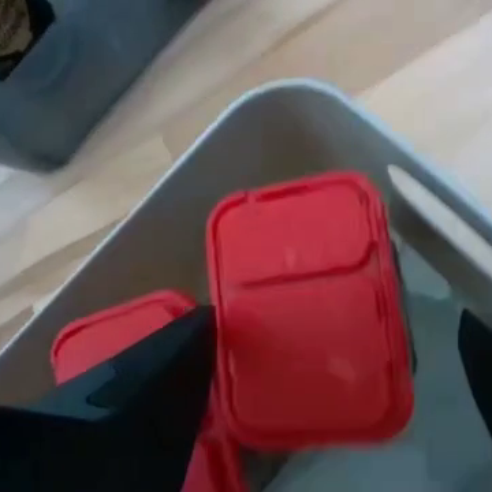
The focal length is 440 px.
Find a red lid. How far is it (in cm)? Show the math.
Position in the image: (312, 357)
Endpoints: (290, 183), (322, 442)
Apparent size = √((322 - 290)² + (442 - 183)²) = 261 px
Physical size ≈ 6.0 cm
Depth = focal length × physical size / apparent size = 440 × 6.0 / 261 = 10.1 cm
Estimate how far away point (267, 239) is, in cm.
10.7
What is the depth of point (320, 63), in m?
0.214
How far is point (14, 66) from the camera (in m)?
0.218
